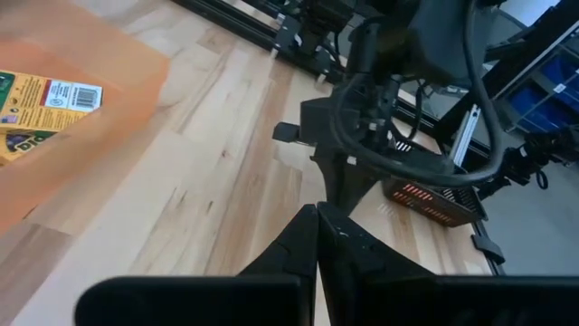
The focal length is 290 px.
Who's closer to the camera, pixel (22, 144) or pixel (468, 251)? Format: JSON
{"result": "pixel (22, 144)"}
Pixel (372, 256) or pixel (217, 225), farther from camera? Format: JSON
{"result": "pixel (217, 225)"}
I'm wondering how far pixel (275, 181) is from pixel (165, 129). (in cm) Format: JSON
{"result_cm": 13.8}
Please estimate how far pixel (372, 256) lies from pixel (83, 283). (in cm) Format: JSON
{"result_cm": 22.2}
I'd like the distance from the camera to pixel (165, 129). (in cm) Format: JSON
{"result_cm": 32.8}
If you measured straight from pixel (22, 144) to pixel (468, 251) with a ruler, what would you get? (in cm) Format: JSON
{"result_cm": 54.4}
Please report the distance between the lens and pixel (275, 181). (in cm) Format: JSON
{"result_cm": 35.3}
